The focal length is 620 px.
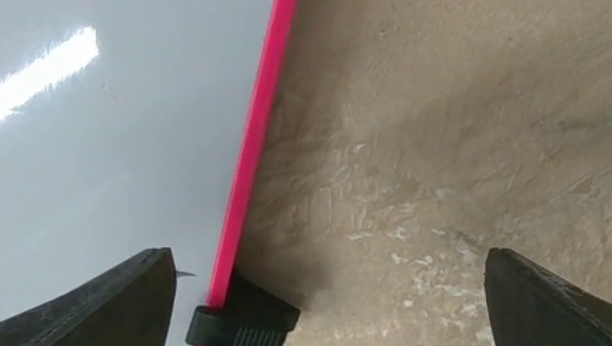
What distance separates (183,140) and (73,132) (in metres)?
0.03

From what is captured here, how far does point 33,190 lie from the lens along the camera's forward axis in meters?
0.18

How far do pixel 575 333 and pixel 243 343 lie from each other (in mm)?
128

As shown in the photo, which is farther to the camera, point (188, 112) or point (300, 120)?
point (300, 120)

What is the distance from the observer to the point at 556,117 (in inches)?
6.83

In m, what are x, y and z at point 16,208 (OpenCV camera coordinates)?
(-0.083, 0.010, 0.183)

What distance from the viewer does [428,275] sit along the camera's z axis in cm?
20.2

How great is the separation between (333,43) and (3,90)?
0.10 metres

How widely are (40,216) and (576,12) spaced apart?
0.16 m

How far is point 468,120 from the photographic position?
0.603 feet

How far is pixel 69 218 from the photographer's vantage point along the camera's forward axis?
185 mm

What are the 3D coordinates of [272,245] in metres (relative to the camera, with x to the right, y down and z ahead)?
(-0.012, 0.026, 0.222)

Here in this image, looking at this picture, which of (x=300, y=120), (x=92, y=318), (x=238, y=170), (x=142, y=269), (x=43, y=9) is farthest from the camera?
(x=300, y=120)

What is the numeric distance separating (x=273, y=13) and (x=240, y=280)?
0.10 metres

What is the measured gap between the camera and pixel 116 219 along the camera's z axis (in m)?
0.19

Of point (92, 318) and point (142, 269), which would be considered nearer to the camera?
point (92, 318)

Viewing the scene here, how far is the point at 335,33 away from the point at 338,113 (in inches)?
1.00

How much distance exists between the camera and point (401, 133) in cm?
19.3

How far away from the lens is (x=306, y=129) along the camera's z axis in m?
0.20

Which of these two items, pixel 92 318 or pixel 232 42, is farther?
pixel 232 42

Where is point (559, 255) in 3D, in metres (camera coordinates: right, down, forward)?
(0.076, 0.025, 0.183)

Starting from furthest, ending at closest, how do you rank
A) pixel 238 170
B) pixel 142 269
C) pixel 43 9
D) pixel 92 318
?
pixel 238 170, pixel 43 9, pixel 142 269, pixel 92 318

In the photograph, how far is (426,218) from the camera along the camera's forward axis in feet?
0.65
